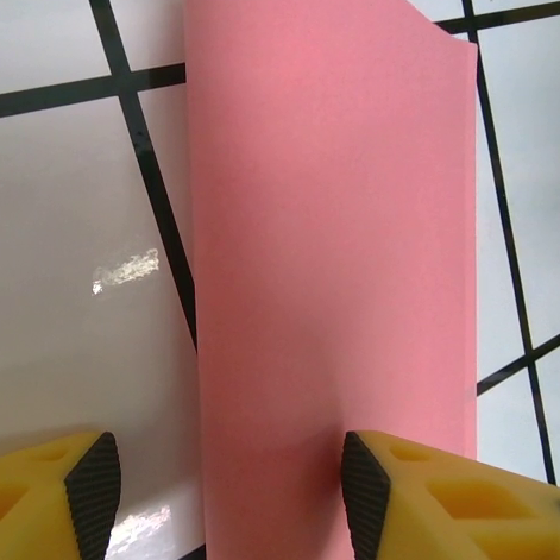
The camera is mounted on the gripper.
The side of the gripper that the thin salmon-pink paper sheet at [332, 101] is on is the right.
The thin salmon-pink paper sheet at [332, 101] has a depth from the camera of 104mm.
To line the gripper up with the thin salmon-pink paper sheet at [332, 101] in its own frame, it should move 23mm to the right and 61mm up.
